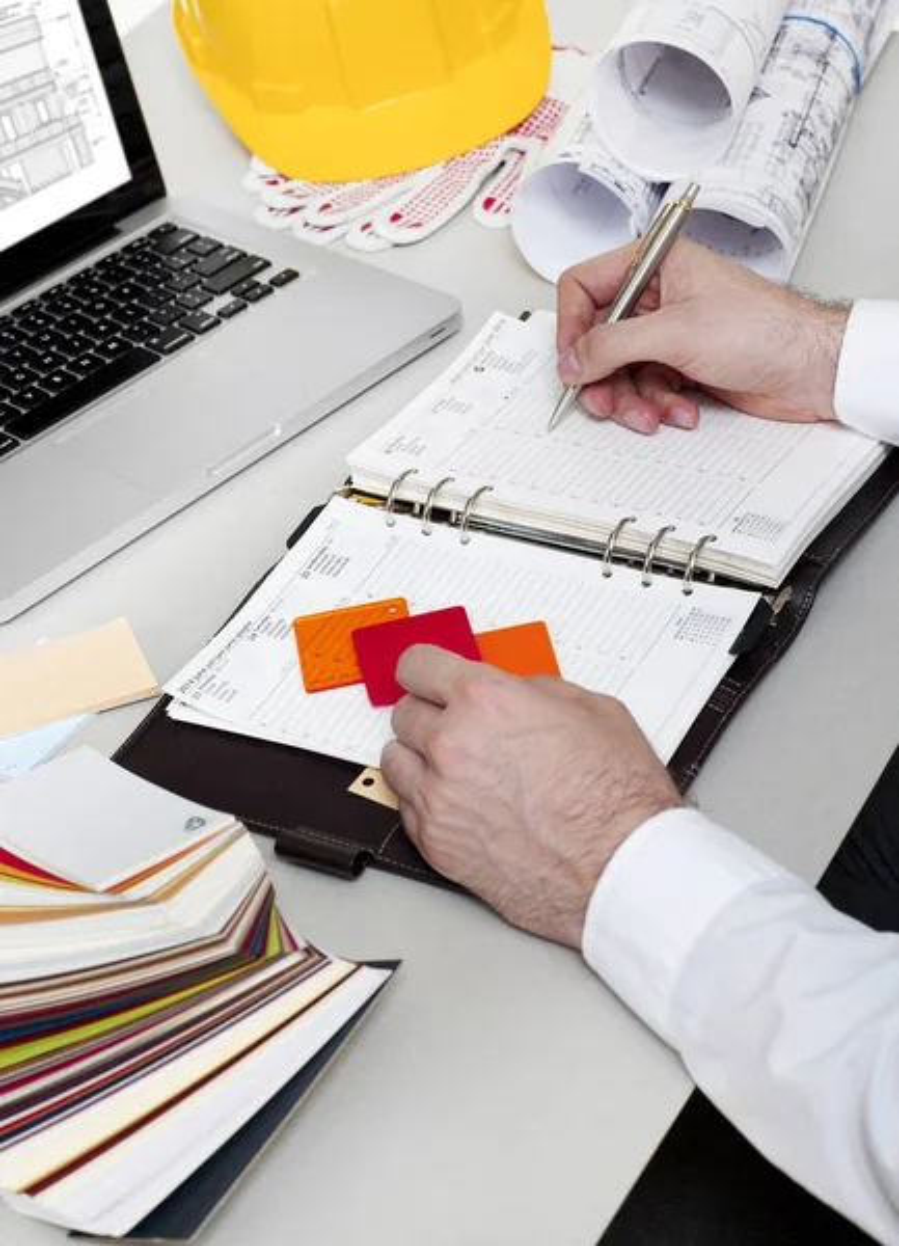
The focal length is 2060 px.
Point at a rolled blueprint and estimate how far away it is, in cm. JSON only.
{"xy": [580, 200], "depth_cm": 118.3}
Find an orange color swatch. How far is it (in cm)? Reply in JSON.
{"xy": [339, 642], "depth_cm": 92.1}
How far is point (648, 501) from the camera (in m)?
0.969
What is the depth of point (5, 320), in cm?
109.9
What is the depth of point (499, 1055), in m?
0.791
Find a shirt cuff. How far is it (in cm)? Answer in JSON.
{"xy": [665, 906], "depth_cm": 81.3}
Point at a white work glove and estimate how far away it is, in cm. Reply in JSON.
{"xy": [426, 185], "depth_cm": 124.6}
